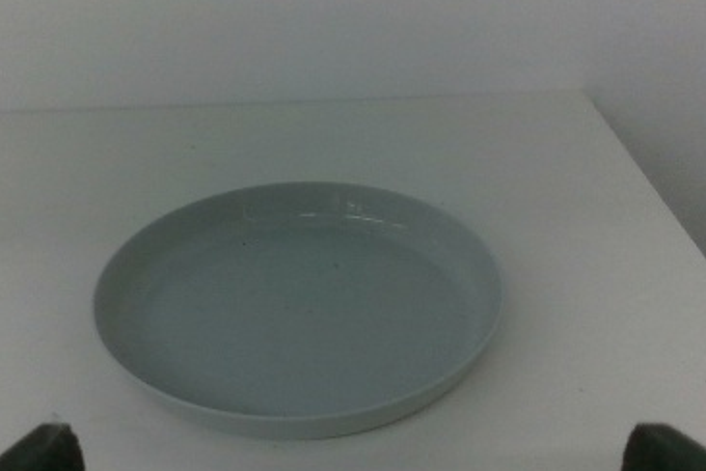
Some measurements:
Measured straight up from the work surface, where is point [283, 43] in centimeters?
4.0 cm

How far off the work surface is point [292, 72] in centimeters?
1.9 cm

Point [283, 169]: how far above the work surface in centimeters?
0.0 cm

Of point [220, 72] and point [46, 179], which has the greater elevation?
point [220, 72]

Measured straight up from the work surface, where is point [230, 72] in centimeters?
2.0 cm

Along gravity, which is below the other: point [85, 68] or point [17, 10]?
point [85, 68]

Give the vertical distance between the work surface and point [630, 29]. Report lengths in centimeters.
4.3 cm

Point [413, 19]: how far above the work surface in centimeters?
5.4 cm

